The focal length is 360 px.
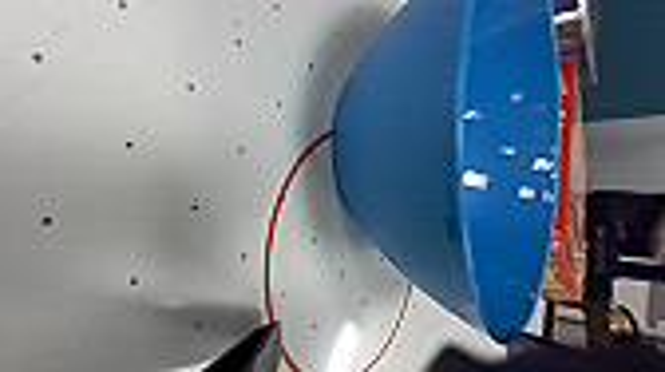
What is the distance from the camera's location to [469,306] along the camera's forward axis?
124 mm

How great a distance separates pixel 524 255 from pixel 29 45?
22.6 cm

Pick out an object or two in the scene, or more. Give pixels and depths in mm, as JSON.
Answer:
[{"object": "blue bowl", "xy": [445, 168], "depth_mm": 103}]

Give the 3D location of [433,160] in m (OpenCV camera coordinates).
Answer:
(0.030, -0.008, 0.106)

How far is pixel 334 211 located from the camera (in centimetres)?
16.3

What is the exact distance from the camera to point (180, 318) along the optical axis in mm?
109

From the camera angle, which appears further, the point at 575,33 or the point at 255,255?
the point at 575,33

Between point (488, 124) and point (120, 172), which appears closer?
point (120, 172)

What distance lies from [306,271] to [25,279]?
93 millimetres

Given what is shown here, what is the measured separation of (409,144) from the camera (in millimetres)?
114

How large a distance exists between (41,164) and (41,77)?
2.0cm

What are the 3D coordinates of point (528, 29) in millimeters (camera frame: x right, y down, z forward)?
(104, -83, 190)

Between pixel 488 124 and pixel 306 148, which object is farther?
pixel 488 124

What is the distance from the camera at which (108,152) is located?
0.09m

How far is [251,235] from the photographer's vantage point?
128 millimetres

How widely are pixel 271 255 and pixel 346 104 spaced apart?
0.07 m

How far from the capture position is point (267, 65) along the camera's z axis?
0.13 m

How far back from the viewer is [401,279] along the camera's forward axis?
0.22 meters
